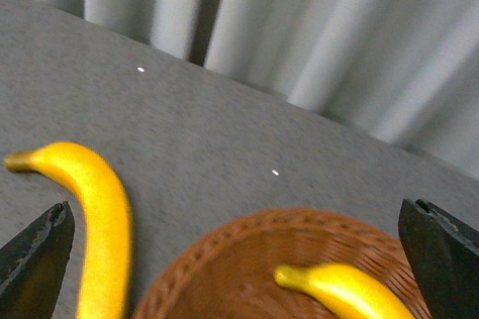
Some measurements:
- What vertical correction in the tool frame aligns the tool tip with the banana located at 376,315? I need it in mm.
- You'd move 186mm down.
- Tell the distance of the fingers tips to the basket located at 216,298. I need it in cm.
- Approximately 22.2cm.
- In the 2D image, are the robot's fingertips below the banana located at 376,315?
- No.
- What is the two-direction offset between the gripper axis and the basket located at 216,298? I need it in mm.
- The gripper should go 10mm to the right and 190mm down.
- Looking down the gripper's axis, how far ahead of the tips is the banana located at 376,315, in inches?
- About 3.8in.
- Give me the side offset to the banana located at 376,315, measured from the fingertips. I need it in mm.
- About 120mm to the right.
